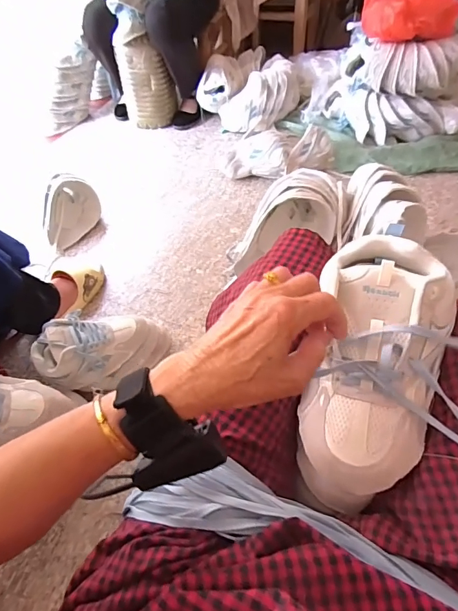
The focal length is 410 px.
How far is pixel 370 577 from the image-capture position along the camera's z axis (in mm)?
286

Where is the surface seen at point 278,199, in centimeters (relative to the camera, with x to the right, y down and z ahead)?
(9.7, -21.0, 81.9)

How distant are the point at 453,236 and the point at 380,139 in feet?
2.07

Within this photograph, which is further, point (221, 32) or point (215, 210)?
point (221, 32)

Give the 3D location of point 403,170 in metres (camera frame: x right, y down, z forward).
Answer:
(0.536, -0.420, 1.299)

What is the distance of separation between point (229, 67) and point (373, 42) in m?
0.51

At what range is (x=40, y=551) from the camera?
0.69 m

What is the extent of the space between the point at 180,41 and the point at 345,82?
581mm

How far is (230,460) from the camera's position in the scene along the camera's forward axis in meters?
0.37

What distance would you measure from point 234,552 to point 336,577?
8.3 cm

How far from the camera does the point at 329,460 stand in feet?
1.19

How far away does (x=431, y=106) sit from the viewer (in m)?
1.34

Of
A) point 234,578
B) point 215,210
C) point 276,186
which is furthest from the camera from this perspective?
point 215,210

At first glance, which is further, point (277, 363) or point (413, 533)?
point (413, 533)

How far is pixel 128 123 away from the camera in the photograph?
163.8 centimetres

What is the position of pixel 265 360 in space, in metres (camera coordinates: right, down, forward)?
(0.025, 0.039, 0.292)

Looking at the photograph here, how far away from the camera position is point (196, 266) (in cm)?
111.0

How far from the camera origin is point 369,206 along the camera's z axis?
837 millimetres

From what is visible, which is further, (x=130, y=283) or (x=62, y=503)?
(x=130, y=283)

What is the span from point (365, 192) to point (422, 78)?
62.3 cm

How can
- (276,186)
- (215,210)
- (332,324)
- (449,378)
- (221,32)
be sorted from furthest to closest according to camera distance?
(221,32), (215,210), (276,186), (449,378), (332,324)

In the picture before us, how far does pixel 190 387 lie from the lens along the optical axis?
0.29 meters

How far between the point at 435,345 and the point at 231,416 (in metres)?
0.19
